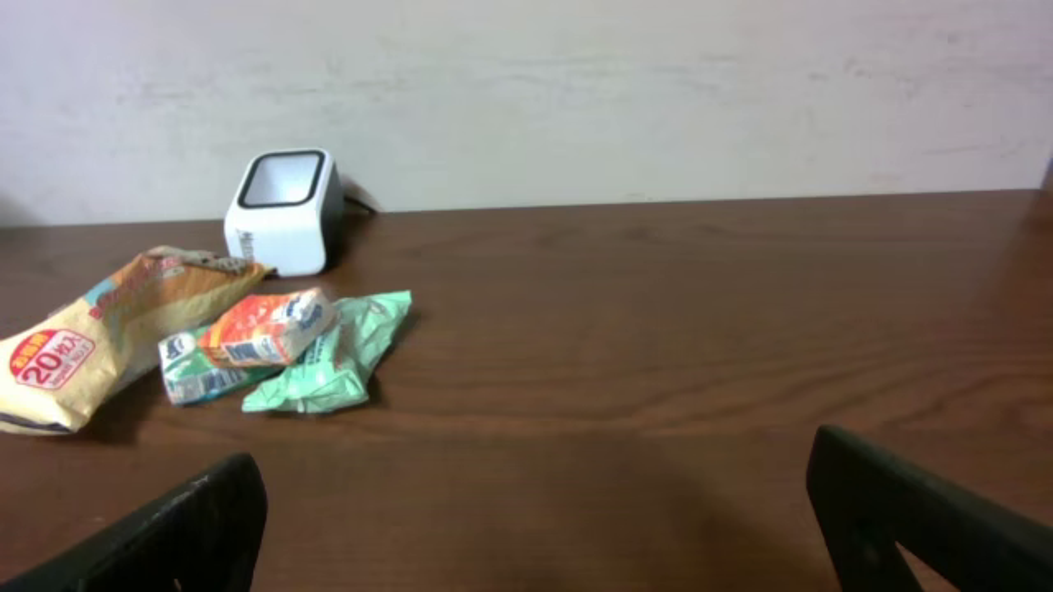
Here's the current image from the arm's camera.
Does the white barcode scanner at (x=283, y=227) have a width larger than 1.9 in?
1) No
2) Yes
2)
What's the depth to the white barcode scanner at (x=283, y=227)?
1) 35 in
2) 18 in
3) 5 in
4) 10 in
2)
